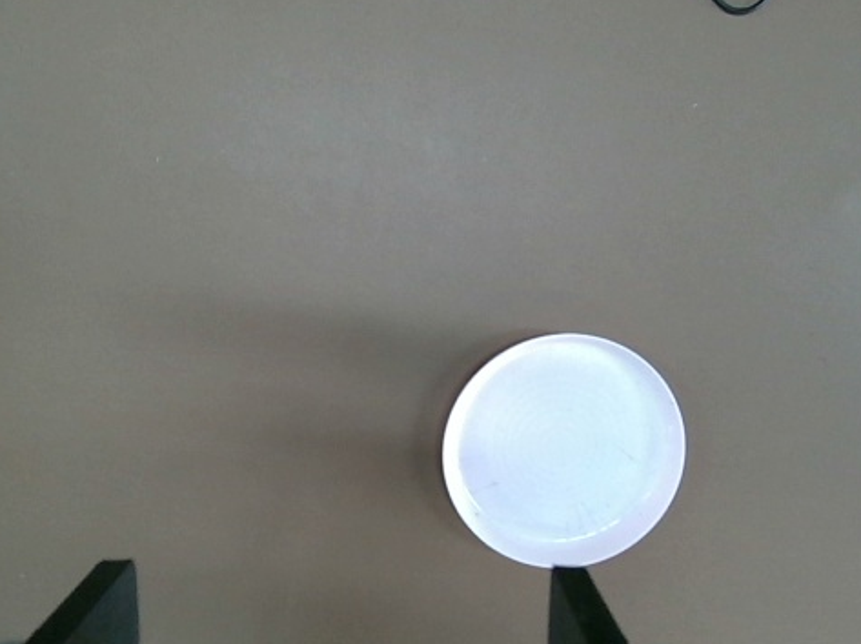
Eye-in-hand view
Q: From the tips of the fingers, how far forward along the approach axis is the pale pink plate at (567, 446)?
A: 14.9 inches
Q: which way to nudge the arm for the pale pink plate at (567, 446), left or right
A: right
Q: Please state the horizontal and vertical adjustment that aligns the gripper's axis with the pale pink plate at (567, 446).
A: 5.8 inches to the right, 3.1 inches down
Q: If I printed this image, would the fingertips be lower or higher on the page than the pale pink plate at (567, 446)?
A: lower
